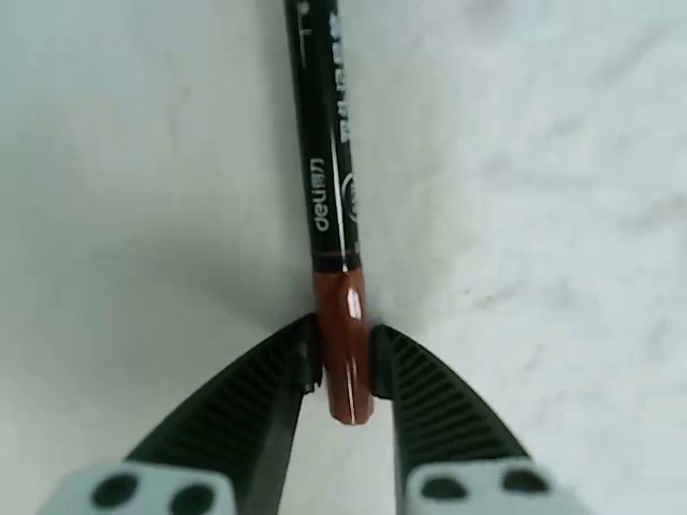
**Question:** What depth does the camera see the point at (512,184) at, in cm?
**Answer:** It's 13.2 centimeters away.

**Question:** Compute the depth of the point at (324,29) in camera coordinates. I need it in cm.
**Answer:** About 11.3 centimeters.

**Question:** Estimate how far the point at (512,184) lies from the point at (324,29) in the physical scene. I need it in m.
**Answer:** Somewhere around 0.063 meters.

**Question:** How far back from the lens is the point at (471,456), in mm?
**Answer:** Estimated at 85 millimeters.

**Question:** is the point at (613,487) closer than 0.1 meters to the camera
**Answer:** no

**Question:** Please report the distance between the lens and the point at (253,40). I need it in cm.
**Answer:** It's roughly 12.2 centimeters from the lens.

